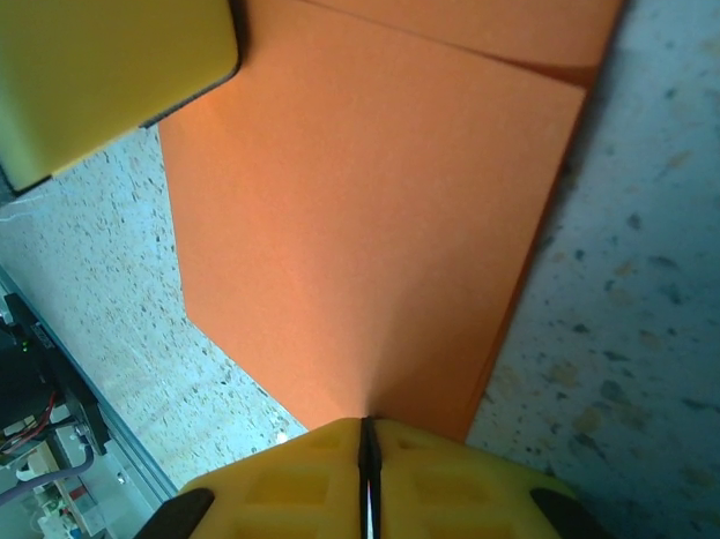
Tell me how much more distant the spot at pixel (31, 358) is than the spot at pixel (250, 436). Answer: 237 mm
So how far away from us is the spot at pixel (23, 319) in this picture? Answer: 417 mm
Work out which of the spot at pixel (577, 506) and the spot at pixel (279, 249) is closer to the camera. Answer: the spot at pixel (577, 506)
